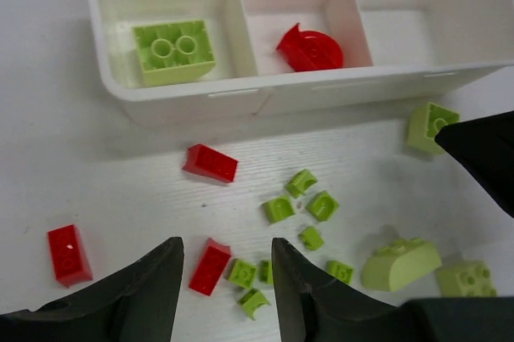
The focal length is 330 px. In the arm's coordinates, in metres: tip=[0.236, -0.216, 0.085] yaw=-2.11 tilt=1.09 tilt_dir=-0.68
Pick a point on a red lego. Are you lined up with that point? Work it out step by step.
Red lego: at (70, 263)
Going straight down, the gripper lands at: (212, 251)
Offset right in the picture ≈ -0.082 m
Offset up in the picture ≈ -0.007 m
Picture right, in the arm's axes = (cos(yaw), sin(yaw)) = (cos(-2.11), sin(-2.11)) = (-0.513, -0.858)
Picture up, in the arm's axes = (-sin(yaw), cos(yaw)) = (0.858, -0.513)
Move = offset right × picture right + offset up × picture up = -0.082 × (-0.513, -0.858) + (-0.007) × (0.858, -0.513) = (0.036, 0.074) m
New position = tip + move = (0.236, -0.216) + (0.036, 0.074) = (0.272, -0.142) m
Distance to move = √(0.036² + 0.074²) = 0.082 m
Lined up (within 0.02 m)? 0.082 ≥ 0.02, so no
